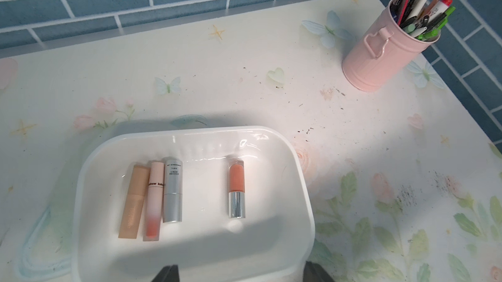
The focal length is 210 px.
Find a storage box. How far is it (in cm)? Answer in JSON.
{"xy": [302, 188], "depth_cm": 25.5}
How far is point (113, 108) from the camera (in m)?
0.31
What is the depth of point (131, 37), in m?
0.36
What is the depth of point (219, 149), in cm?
29.6
